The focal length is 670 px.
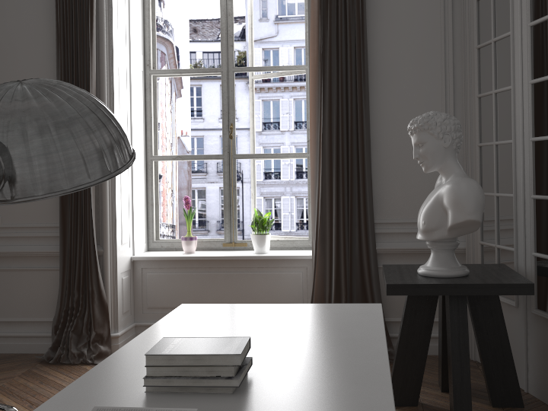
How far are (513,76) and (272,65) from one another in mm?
4849

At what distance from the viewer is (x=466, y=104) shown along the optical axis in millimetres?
4664

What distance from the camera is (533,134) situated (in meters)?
3.81

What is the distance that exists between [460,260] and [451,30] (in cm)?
167

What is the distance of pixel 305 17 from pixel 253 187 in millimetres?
1600

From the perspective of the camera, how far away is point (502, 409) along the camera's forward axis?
12.3 ft

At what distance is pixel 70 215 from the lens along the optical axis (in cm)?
510

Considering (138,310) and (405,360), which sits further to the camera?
(138,310)

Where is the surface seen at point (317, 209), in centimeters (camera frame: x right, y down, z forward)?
(31, 3, 480)

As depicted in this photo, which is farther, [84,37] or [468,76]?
[84,37]

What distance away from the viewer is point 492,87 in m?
4.30

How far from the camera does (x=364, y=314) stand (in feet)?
9.02

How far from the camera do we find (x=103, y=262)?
203 inches

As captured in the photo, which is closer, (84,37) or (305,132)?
(84,37)

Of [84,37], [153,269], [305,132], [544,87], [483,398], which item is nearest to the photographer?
[544,87]

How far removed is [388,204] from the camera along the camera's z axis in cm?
489

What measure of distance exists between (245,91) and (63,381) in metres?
4.90

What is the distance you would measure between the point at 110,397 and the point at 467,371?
7.36ft

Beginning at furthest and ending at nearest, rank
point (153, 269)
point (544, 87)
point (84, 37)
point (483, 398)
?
point (153, 269) → point (84, 37) → point (483, 398) → point (544, 87)

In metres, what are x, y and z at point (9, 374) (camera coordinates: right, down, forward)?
(-1.79, 1.14, 4.72)

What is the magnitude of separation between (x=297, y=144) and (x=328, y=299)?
3984mm

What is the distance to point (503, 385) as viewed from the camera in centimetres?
375

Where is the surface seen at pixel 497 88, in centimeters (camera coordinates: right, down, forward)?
(144, -75, 423)
